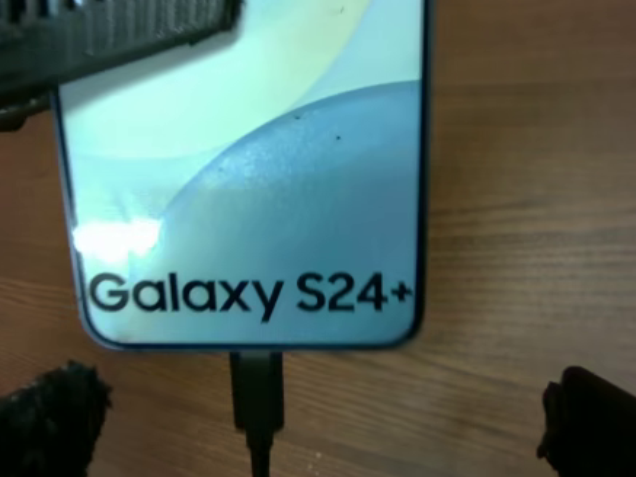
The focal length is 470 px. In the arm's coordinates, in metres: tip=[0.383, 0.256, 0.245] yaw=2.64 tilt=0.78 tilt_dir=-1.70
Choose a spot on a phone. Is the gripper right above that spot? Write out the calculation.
Phone: at (245, 140)
Going straight down, the gripper lands at: (459, 367)
Gap right in the image ≈ -0.009 m
Gap up in the image ≈ 0.045 m
Image right, in the arm's axes = (cos(yaw), sin(yaw)) = (cos(2.64), sin(2.64)) = (-0.877, 0.481)
Image up, in the arm's axes = (-sin(yaw), cos(yaw)) = (-0.481, -0.877)
Move = gap right * image right + gap up * image up = -0.009 * (-0.877, 0.481) + 0.045 * (-0.481, -0.877) = (-0.014, -0.044) m
New position = tip + move = (0.383, 0.256) + (-0.014, -0.044) = (0.369, 0.212) m
Distance to move = sqrt((-0.014)^2 + (-0.044)^2) = 0.046 m
Lined up (within 0.02 m)? 0.046 >= 0.02, so no
